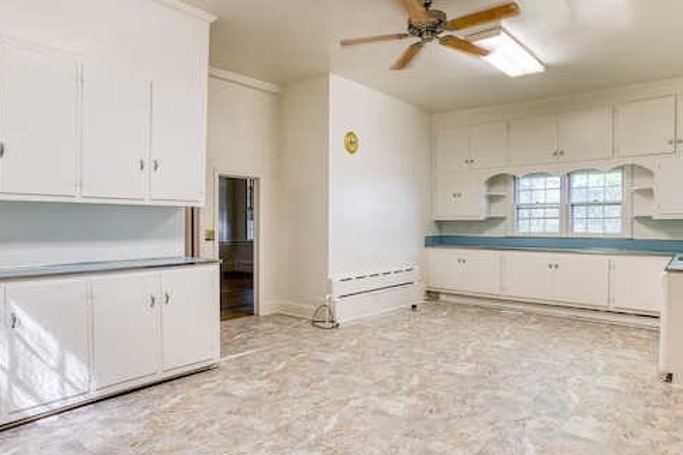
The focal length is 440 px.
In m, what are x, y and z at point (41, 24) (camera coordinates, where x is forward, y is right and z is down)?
(2.93, -2.03, -1.37)

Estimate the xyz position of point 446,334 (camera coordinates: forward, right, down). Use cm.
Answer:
(512, 119, 122)

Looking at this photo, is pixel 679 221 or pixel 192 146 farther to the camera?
pixel 679 221

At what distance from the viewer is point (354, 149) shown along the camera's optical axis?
19.4ft

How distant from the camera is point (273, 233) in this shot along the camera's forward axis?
6040mm

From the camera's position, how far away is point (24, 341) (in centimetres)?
264

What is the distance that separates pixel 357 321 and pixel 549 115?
4067 mm

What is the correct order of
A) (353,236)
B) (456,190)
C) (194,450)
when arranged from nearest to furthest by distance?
(194,450), (353,236), (456,190)

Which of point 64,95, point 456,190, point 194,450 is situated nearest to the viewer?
point 194,450

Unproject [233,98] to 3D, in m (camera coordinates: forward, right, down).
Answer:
(5.53, -1.37, -1.62)

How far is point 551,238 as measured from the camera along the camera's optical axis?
6.80 meters

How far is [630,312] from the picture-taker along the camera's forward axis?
573cm

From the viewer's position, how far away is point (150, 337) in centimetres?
330

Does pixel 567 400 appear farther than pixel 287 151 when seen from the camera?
No

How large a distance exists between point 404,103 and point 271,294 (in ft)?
11.4

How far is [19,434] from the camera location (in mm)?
2531

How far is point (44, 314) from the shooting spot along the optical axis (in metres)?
2.73

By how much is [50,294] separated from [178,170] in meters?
1.39

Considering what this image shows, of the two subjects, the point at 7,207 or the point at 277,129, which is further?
the point at 277,129

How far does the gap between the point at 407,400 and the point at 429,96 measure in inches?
183

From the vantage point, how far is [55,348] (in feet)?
9.14

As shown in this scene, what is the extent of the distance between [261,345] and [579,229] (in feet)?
16.2

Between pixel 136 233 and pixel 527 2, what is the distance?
3798mm
